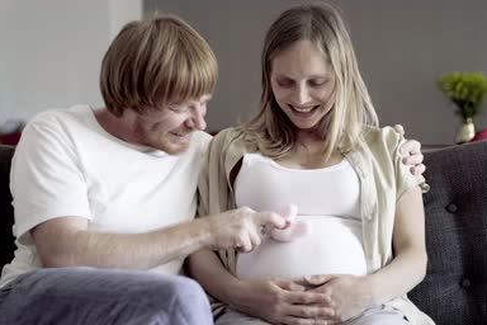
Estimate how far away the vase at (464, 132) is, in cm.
502.7
